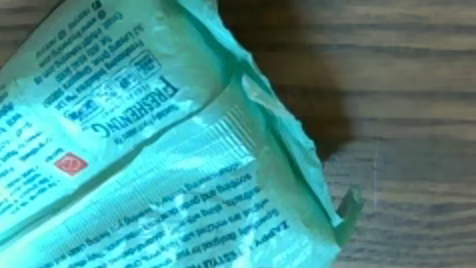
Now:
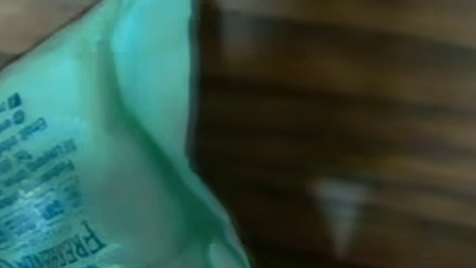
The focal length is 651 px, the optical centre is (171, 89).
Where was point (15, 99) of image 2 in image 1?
[96, 3]
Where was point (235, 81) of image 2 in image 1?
out of view
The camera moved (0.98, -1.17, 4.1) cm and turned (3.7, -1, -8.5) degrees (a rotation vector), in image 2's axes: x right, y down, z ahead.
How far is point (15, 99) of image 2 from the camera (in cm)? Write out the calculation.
Same point in image 1: (96, 3)
Lens distortion: small
Corrected for the turn = (96, 3) rotated by (-3.7, 1, 8.5) degrees = (118, 36)
Shift in x = 118 − 15 = 103 px
Pixels from centre = 118 − 171 = -53 px
Depth = (focal length × move right − pixels from centre × move ahead) ÷ shift = (651 × 0.98 − (-53) × 4.1) ÷ 103 = (637.98 − (-217.3)) ÷ 103 = 855.28 ÷ 103 = 8.3 cm
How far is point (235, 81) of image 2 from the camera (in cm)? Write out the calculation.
Same point in image 1: out of view, so can't triangulate
Depth ≈ 9.1 cm
